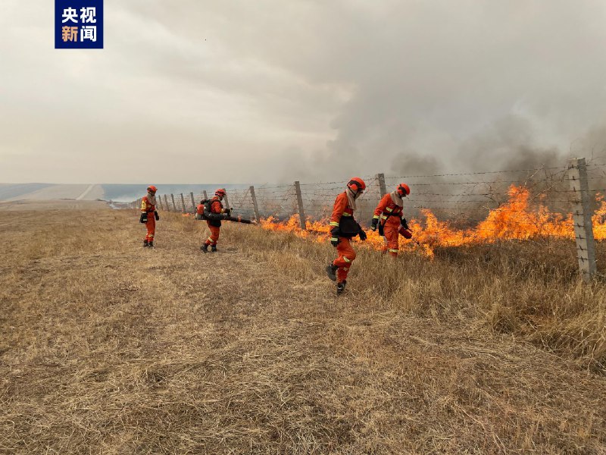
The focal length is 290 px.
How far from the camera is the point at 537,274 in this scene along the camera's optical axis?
15.1 ft

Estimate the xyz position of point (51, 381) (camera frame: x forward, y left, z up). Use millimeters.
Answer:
(2723, 2400, -1469)

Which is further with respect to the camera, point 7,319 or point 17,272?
point 17,272

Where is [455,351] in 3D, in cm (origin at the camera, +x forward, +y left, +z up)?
(306, -163, -133)

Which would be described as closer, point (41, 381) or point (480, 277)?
point (41, 381)

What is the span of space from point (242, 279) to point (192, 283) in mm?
952

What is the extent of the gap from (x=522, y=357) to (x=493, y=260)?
3.04 m

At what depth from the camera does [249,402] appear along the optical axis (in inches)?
93.8

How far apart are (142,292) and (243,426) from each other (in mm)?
3916

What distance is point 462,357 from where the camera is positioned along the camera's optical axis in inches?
116

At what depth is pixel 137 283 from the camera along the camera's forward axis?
5621 millimetres

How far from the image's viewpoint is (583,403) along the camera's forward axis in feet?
7.47

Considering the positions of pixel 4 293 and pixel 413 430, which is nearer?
pixel 413 430

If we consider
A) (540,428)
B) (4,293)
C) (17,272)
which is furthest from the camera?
(17,272)

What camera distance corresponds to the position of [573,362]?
2.74 m

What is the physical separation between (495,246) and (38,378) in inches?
292

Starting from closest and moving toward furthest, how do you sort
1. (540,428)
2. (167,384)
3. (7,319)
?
1. (540,428)
2. (167,384)
3. (7,319)

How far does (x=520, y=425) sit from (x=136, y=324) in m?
4.28

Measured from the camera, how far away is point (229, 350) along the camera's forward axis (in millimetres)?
3188

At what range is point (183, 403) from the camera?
2.39m

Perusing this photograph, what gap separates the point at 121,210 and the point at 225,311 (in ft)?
133

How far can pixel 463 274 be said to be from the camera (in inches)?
189

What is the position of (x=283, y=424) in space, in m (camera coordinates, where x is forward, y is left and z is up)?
(2.15, 0.15, -1.48)
